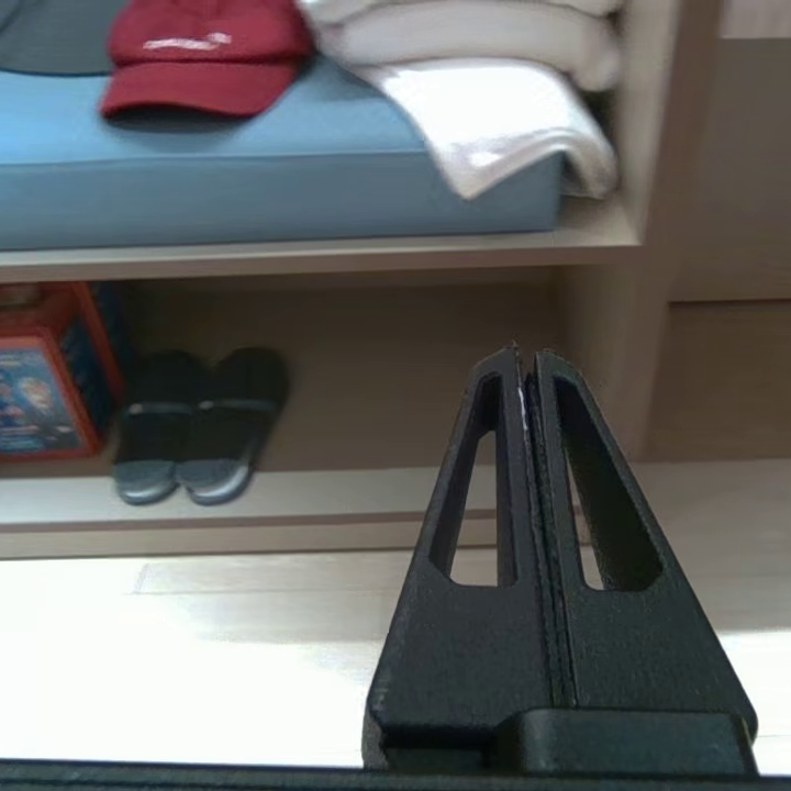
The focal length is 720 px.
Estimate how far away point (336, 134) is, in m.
0.616
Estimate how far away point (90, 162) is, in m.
0.603
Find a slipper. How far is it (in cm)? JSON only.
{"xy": [246, 391], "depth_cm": 98.5}
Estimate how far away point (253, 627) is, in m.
0.835
